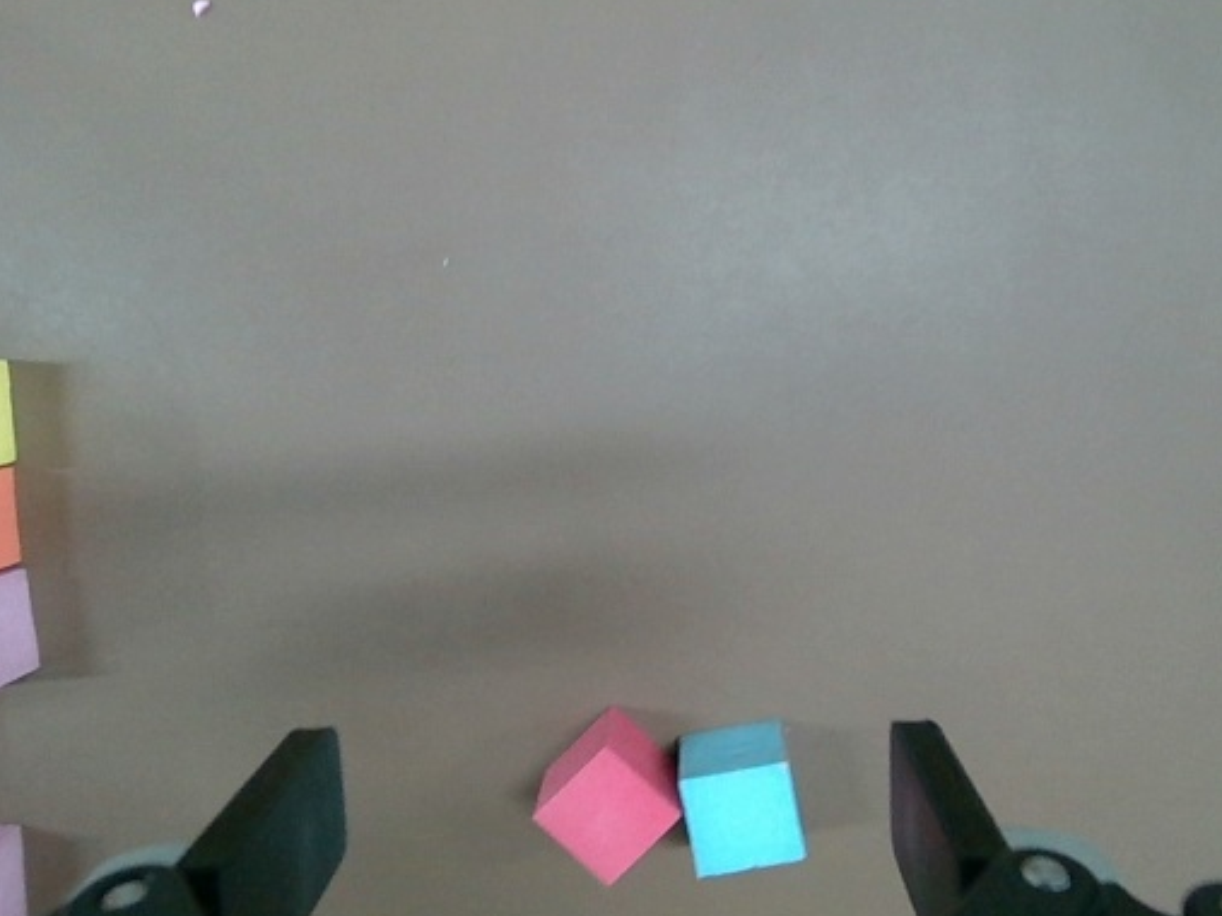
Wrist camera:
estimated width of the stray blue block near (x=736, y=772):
62 mm
